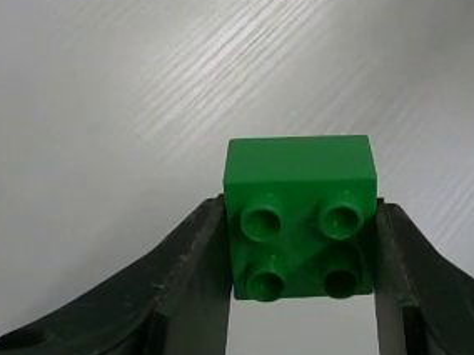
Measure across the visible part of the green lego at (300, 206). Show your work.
Actual size: about 3.5 cm
Endpoints: (298, 137), (304, 295)
Size in the image = sqrt((304 - 298)^2 + (295 - 137)^2) = 158 px
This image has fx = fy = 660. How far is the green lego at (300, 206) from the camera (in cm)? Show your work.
Distance = focal length * actual size / size in the image = 660 * 3.5 / 158 = 14.6 cm
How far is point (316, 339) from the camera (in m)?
0.311
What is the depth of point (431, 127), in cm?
33.6
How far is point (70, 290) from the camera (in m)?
0.277
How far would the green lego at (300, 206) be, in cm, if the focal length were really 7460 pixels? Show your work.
Distance = focal length * actual size / size in the image = 7460 * 3.5 / 158 = 165.3 cm
